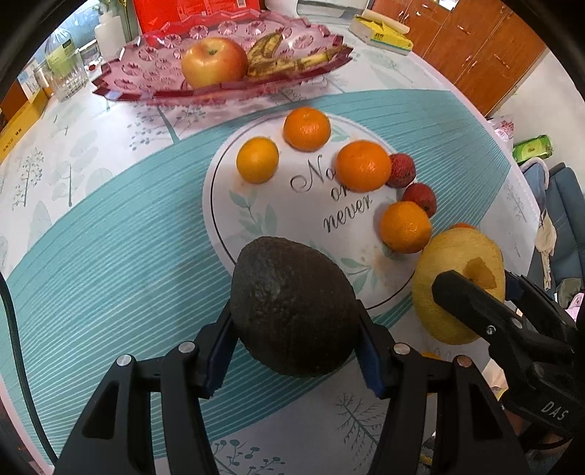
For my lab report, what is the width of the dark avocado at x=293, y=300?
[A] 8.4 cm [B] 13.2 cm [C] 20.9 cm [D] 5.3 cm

D

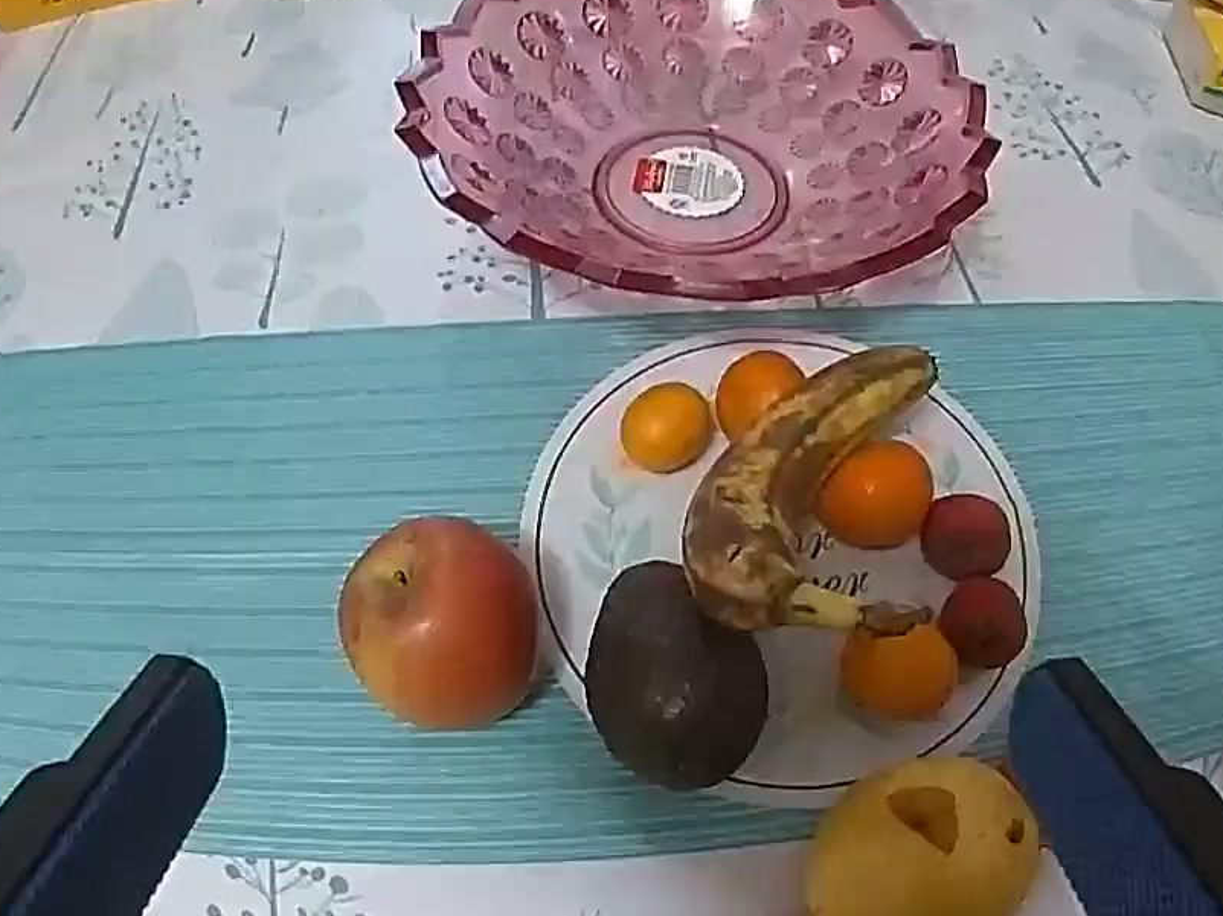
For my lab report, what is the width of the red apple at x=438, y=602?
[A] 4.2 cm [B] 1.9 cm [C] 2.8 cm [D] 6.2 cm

D

